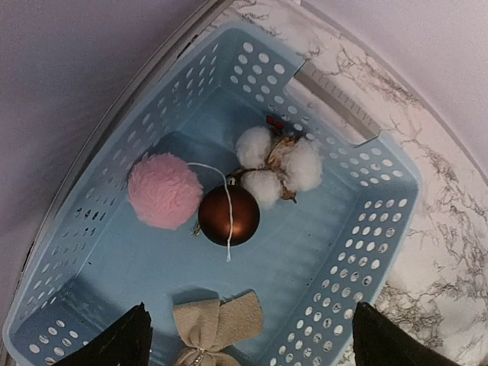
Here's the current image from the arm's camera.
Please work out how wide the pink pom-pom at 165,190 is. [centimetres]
5.2 centimetres
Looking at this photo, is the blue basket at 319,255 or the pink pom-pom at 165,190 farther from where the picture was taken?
the blue basket
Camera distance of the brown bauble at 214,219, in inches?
7.4 inches
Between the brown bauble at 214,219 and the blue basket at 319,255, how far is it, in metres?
0.120 metres
